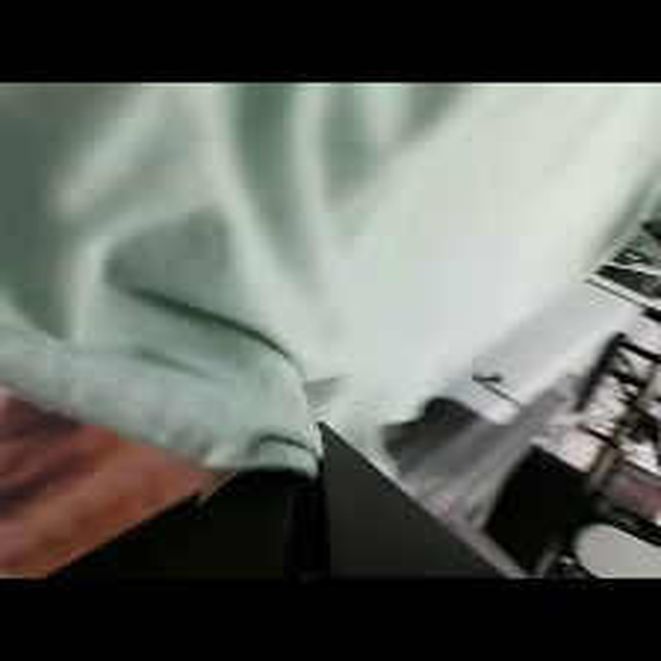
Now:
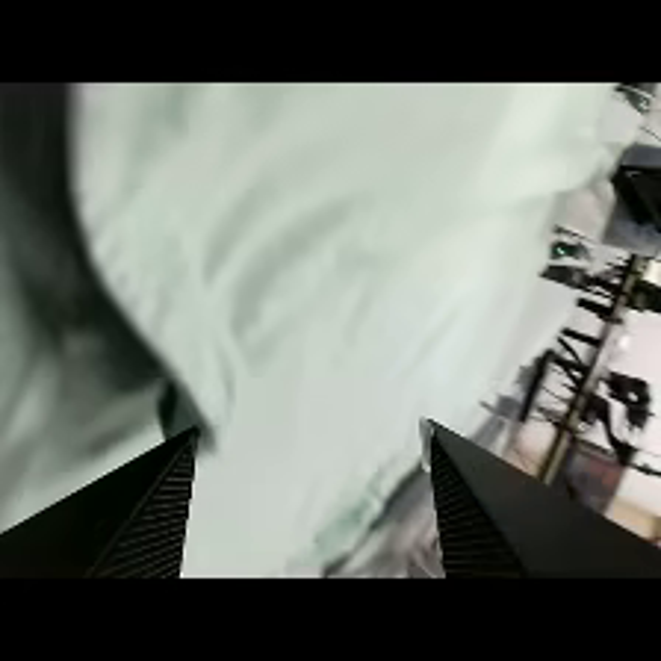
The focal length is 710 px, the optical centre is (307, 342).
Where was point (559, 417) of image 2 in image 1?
[607, 432]
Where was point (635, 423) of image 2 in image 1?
out of view
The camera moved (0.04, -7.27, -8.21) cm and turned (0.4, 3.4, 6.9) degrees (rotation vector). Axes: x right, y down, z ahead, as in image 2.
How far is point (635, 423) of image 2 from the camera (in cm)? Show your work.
In image 1: out of view, so can't triangulate
Depth ~ 280.0 cm
